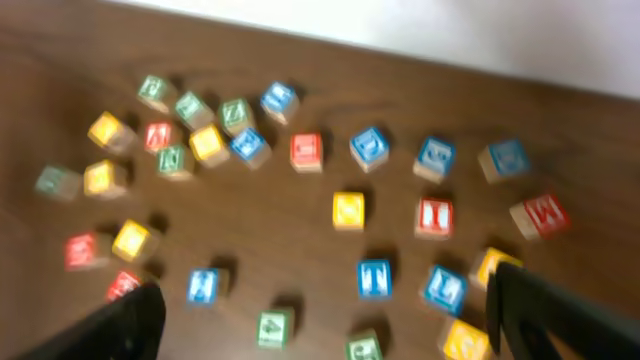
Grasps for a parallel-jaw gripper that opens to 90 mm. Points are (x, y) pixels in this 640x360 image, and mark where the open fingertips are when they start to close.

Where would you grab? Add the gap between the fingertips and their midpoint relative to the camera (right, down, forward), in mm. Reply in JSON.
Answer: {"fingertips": [[154, 121], [177, 76]], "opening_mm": 66, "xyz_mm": [-192, -101, 410]}

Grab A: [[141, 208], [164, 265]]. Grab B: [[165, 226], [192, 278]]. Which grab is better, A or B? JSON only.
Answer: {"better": "A", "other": "slips"}

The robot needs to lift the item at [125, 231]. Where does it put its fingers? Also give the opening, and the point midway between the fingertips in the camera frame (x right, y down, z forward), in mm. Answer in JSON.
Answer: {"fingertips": [[128, 261], [153, 216]], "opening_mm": 56, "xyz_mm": [-199, 69, 366]}

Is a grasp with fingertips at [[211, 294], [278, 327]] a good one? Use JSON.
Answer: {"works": false, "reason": "finger_hits_object"}

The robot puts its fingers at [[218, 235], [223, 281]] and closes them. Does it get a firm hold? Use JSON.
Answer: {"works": false, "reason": "finger_hits_object"}

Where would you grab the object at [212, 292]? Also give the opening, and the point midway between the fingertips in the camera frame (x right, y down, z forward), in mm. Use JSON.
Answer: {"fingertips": [[208, 322], [217, 248]], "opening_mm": 75, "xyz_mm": [-109, 112, 341]}

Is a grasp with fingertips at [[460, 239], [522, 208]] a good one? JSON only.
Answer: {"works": false, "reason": "finger_hits_object"}

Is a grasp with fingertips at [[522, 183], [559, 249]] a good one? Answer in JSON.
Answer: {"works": true}

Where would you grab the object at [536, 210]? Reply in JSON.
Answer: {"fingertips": [[520, 192], [544, 244]]}

